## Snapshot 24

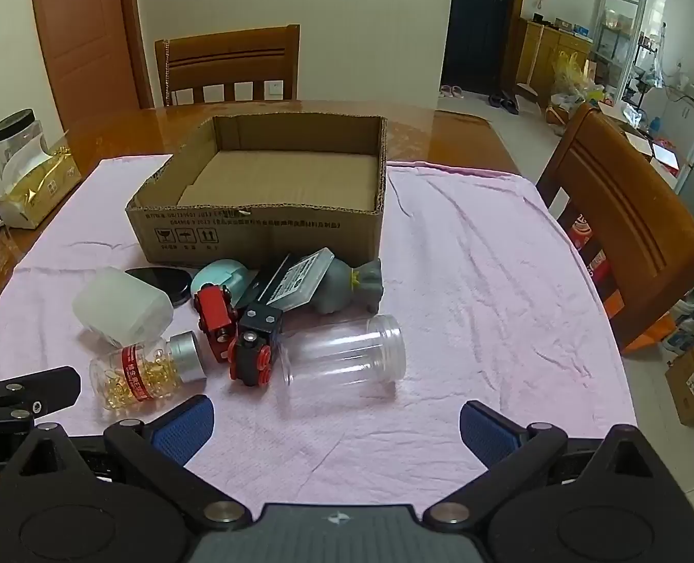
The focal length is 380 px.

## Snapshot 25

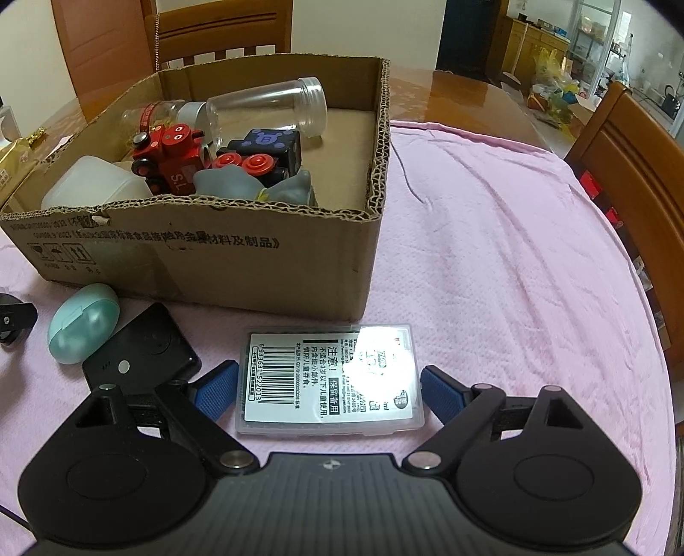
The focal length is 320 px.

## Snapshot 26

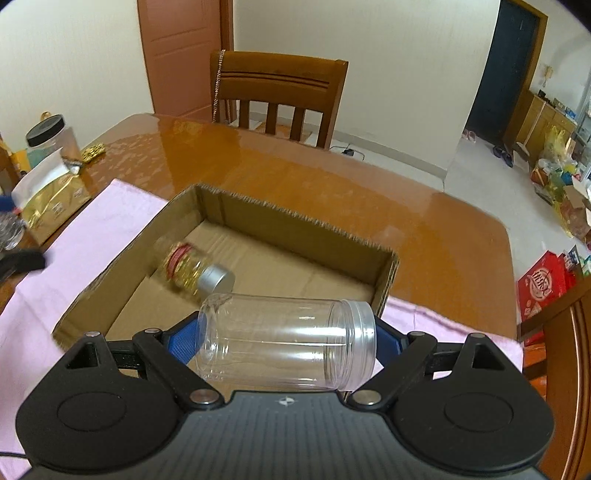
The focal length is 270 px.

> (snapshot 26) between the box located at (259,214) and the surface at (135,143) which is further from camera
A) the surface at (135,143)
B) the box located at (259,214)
A
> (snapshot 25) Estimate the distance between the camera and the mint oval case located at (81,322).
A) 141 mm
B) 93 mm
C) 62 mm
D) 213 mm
A
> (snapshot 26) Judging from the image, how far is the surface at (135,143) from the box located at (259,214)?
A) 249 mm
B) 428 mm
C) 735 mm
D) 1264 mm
B
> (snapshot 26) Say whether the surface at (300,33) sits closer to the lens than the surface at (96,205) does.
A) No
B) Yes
A
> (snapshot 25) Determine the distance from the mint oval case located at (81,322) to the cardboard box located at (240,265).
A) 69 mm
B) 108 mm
B
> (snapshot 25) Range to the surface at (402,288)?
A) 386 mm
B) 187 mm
B
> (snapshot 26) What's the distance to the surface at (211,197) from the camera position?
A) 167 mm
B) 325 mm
B
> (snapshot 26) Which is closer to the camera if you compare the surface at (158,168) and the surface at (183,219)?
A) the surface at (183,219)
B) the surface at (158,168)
A
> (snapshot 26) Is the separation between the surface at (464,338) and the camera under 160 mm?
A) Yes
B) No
B
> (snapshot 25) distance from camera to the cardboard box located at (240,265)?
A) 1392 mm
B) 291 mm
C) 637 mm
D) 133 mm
D
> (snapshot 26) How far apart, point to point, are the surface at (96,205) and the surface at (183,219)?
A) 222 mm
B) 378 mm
A
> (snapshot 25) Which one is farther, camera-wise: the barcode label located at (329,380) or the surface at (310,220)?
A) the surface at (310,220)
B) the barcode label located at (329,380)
B
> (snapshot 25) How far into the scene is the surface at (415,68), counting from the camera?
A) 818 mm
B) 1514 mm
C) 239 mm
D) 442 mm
D
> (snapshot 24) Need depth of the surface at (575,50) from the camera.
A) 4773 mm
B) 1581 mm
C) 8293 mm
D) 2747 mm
D
